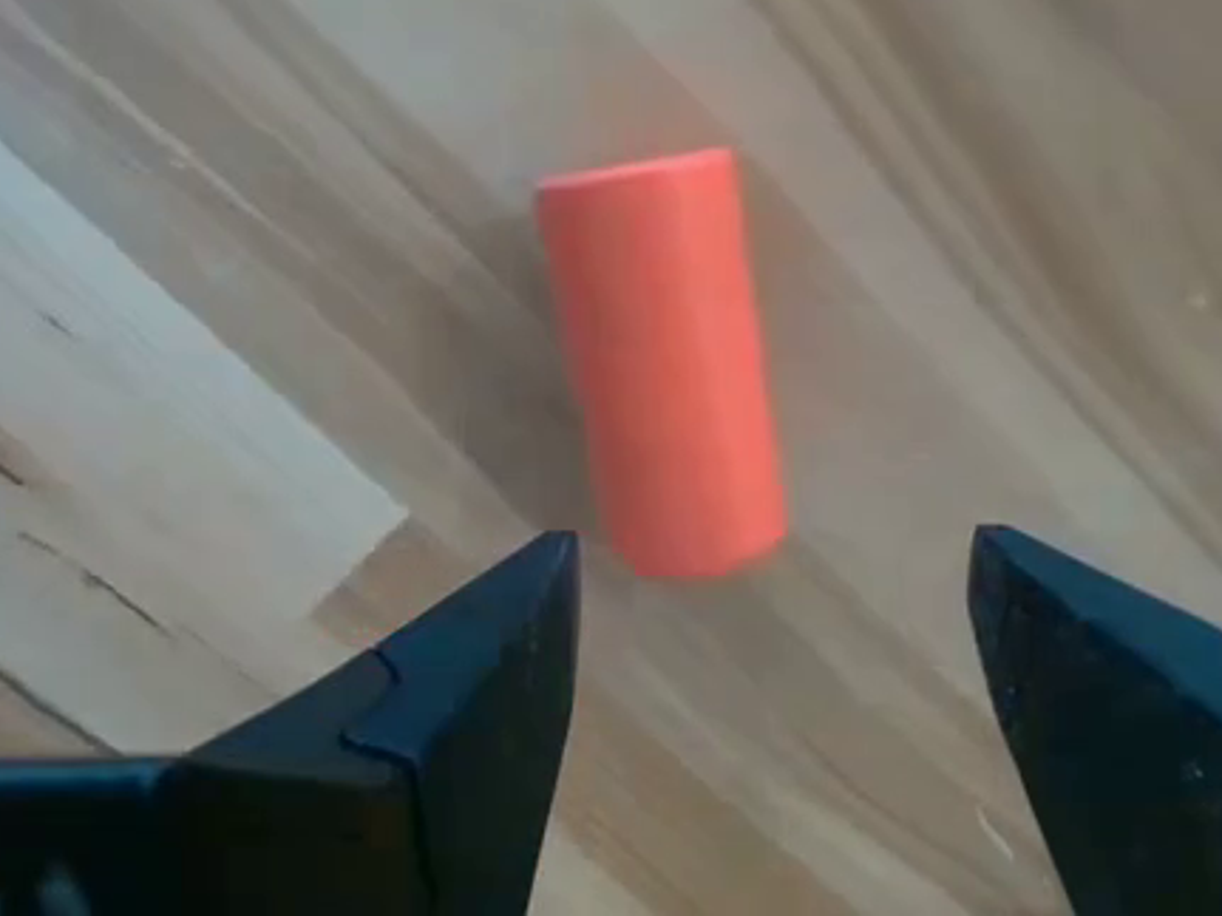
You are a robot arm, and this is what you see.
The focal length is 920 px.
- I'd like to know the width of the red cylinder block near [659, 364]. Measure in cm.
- 3.0 cm
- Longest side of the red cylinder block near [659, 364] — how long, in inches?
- 2.5 in
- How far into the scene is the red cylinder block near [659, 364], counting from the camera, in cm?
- 13.6 cm
